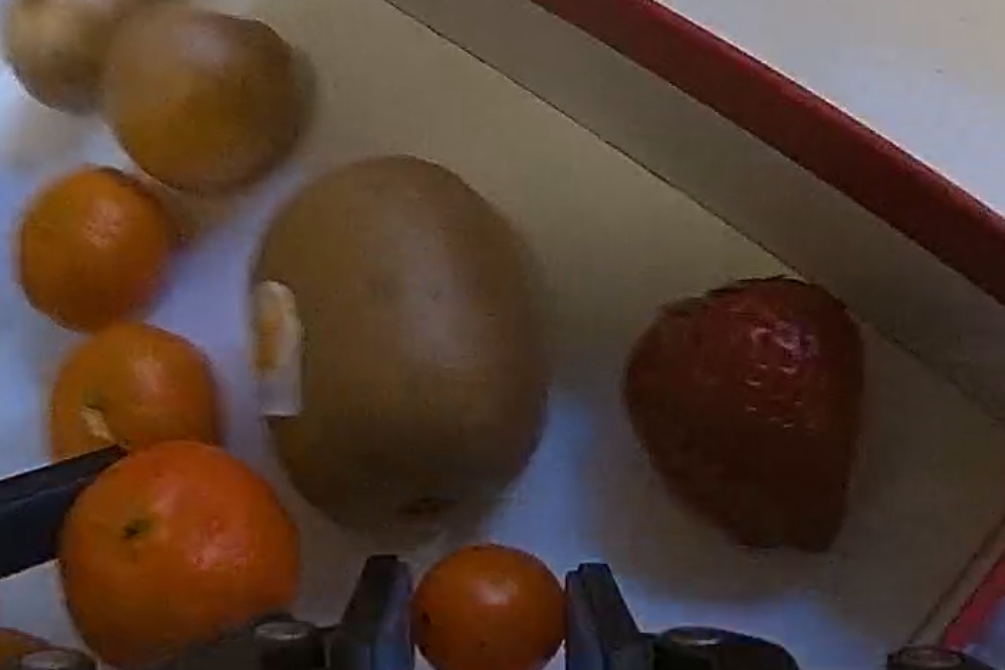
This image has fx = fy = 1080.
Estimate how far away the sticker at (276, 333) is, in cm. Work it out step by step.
Physical size ≈ 2.3 cm
Opposite edges: (276, 281), (276, 418)
Size in the image = 418 - 281 = 137 px
Depth = focal length · physical size / size in the image = 1080 · 2.3 / 137 = 18.1 cm
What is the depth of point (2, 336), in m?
0.264
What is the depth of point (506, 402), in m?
0.176
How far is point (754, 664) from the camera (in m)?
0.091
